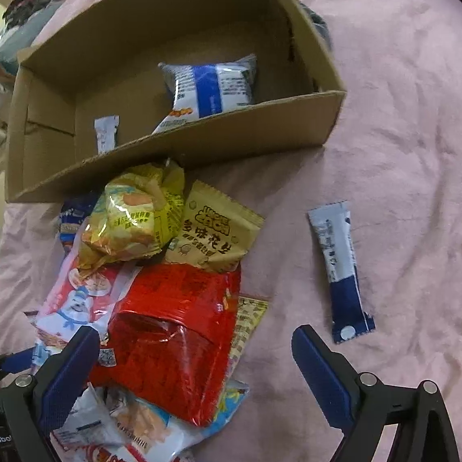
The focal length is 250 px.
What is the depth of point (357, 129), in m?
0.156
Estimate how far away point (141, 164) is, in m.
0.166
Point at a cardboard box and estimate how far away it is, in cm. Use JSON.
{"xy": [98, 66], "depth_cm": 23.0}
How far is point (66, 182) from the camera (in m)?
0.174
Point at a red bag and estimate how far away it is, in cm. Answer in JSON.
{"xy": [172, 326], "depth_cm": 12.3}
